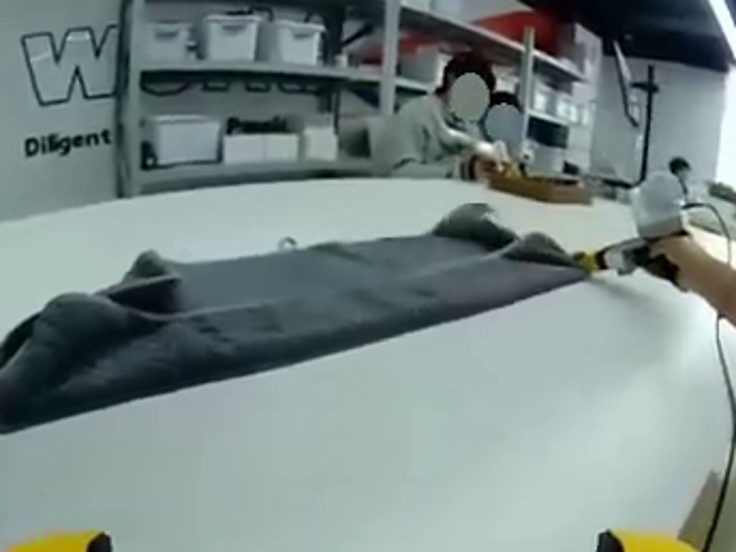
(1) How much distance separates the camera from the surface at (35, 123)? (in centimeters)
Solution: 196.2 cm
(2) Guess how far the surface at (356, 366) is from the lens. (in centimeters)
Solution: 32.2 cm
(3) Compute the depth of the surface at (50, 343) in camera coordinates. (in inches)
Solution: 9.6 in
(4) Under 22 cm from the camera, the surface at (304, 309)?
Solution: no
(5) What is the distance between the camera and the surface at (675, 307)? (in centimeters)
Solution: 52.4 cm
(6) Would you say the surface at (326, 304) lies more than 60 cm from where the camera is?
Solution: no
